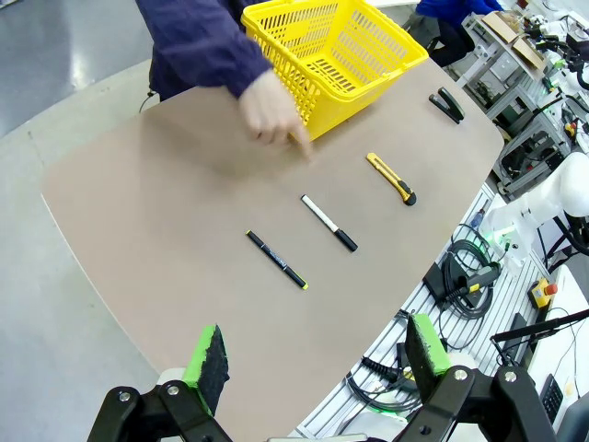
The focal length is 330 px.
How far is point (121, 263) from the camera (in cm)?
46.1
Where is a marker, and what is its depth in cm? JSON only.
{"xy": [336, 230], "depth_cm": 59.6}
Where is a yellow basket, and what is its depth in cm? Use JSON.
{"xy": [336, 51], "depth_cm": 76.5}
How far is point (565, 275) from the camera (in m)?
0.92
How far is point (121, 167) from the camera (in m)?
0.52
